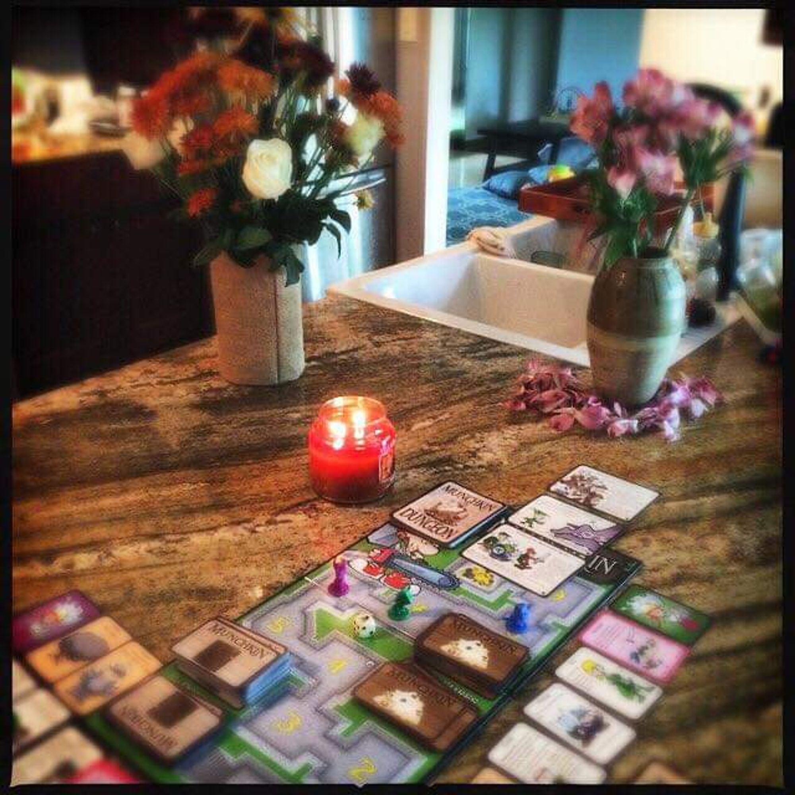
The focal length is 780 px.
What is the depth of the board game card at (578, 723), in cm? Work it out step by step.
Edges: (537, 695), (623, 750)
True size: about 7.0 cm
Apparent size = sqrt((623 - 537)^2 + (750 - 695)^2) = 102 px
Depth = focal length * true size / apparent size = 780 * 7.0 / 102 = 53.5 cm
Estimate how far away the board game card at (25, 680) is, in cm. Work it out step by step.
Edges: (13, 659), (13, 702)
True size: about 3.2 cm
Apparent size = 702 - 659 = 43 px
Depth = focal length * true size / apparent size = 780 * 3.2 / 43 = 58.0 cm
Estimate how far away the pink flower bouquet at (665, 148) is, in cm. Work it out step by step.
Edges: (626, 81), (670, 248)
True size: about 18.6 cm
Apparent size = sqrt((670 - 626)^2 + (248 - 81)^2) = 173 px
Depth = focal length * true size / apparent size = 780 * 18.6 / 173 = 83.9 cm
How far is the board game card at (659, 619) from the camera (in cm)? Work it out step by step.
Edges: (619, 595), (703, 633)
True size: about 7.5 cm
Apparent size = sqrt((703 - 619)^2 + (633 - 595)^2) = 92 px
Depth = focal length * true size / apparent size = 780 * 7.5 / 92 = 63.6 cm
